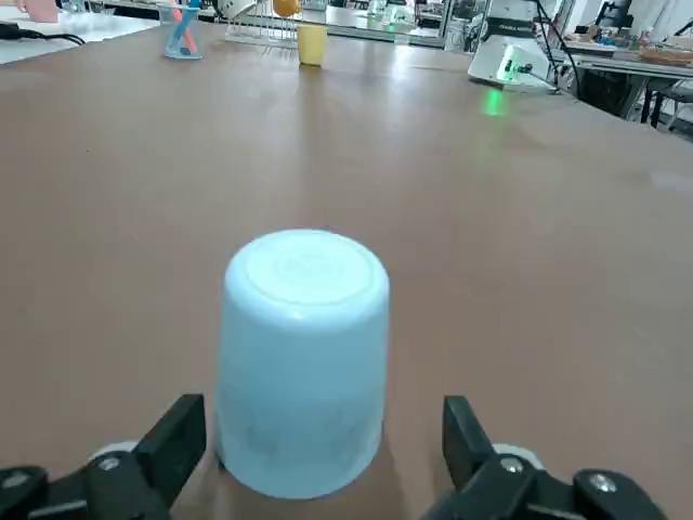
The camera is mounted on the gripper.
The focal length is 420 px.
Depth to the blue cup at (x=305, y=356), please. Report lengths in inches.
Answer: The blue cup at (x=305, y=356) sits 5.1 inches from the camera.
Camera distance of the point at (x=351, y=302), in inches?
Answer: From where the picture was taken, the point at (x=351, y=302) is about 5.1 inches away.
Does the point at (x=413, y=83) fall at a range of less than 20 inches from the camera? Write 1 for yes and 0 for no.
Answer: 0
